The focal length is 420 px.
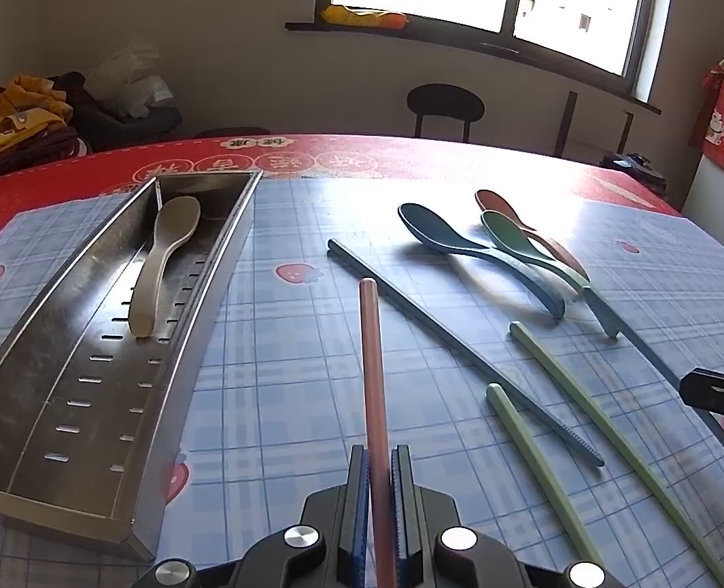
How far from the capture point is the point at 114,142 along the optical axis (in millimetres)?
824

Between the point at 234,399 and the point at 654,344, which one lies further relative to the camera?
the point at 654,344

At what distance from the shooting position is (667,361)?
0.231m

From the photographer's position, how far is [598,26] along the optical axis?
130.8cm

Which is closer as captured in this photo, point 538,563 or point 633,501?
point 538,563

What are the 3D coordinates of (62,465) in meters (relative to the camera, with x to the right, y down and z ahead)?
(-0.130, 0.068, 0.135)

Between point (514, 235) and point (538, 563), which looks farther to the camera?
point (514, 235)

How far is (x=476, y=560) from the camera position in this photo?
0.064 metres

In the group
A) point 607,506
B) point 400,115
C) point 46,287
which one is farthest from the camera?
point 400,115

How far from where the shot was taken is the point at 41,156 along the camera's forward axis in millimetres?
584

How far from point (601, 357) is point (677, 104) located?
1.981 meters

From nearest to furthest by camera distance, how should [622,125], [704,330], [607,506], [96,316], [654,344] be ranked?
1. [607,506]
2. [96,316]
3. [654,344]
4. [704,330]
5. [622,125]

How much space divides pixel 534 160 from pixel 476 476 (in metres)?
0.613

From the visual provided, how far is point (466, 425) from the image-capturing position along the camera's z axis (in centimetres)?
17.8

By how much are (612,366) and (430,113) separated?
118.1cm

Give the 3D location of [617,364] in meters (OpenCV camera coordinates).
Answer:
(0.159, 0.039, 0.224)

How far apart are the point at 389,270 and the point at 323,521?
0.701 feet

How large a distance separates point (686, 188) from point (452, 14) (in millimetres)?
1463

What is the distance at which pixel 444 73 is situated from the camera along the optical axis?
1225mm

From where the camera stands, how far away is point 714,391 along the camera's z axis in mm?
151

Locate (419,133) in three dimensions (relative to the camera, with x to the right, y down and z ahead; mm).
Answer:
(179, -520, 1272)

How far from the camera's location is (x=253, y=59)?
108.0 cm

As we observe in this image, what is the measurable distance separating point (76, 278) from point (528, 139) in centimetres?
155.3
